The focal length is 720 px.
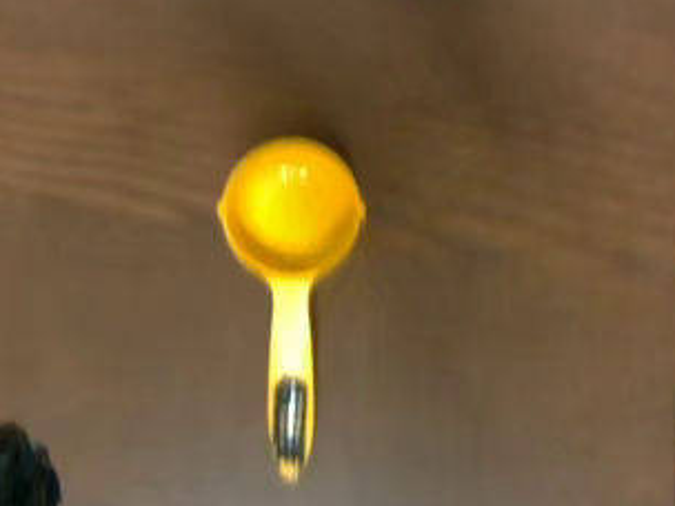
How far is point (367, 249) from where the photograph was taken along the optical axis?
1.200 ft

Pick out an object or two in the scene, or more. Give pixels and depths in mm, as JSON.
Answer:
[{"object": "yellow scoop", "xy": [289, 294], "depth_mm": 353}]

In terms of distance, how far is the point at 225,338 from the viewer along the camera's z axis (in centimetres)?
35.8

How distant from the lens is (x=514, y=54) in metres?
0.39

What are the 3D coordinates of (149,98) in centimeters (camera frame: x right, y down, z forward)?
(-9.7, -8.1, 38.1)

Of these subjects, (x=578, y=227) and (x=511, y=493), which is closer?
(x=511, y=493)

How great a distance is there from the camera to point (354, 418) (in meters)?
0.35

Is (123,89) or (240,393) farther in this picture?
(123,89)

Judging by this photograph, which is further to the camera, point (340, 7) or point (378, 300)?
point (340, 7)

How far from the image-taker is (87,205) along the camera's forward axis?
370mm

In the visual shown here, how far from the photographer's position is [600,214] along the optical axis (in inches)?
14.52

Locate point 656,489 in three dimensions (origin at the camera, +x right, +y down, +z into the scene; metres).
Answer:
(0.154, 0.115, 0.343)

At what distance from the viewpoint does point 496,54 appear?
38.6 centimetres

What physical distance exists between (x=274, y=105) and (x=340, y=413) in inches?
6.35

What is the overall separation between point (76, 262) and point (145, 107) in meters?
0.09

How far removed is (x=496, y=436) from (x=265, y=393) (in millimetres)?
113

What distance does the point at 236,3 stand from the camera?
15.45 inches

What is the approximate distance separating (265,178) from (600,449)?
8.32 inches
